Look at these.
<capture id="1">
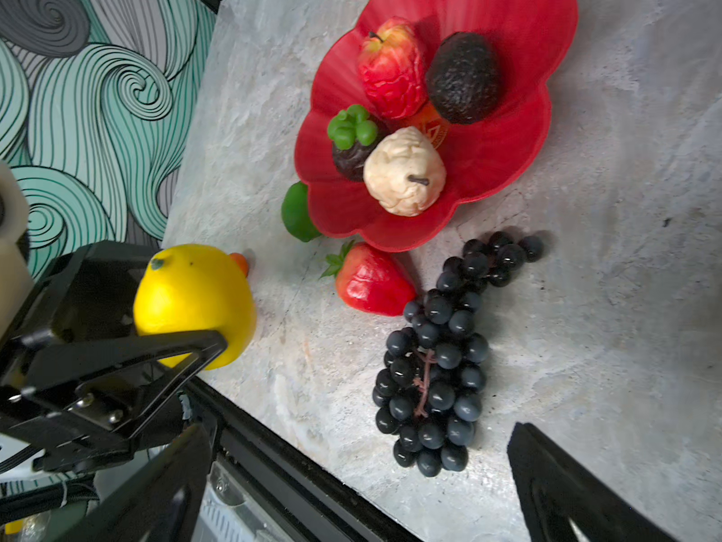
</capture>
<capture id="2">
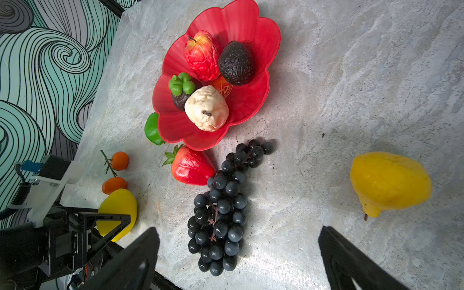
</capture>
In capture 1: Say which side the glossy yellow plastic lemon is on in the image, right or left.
Left
